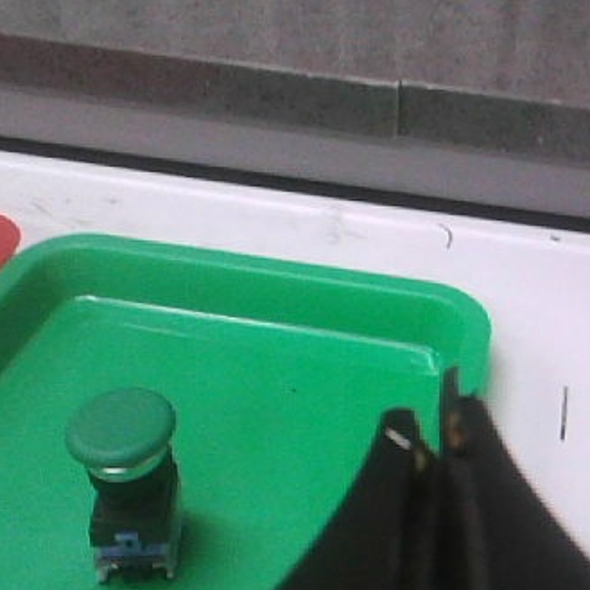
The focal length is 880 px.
In terms of distance to the camera, between the green button at (x=124, y=427) and the green tray at (x=278, y=359) the larger belongs to the green tray.
The estimated width of the green button at (x=124, y=427) is 4 centimeters.
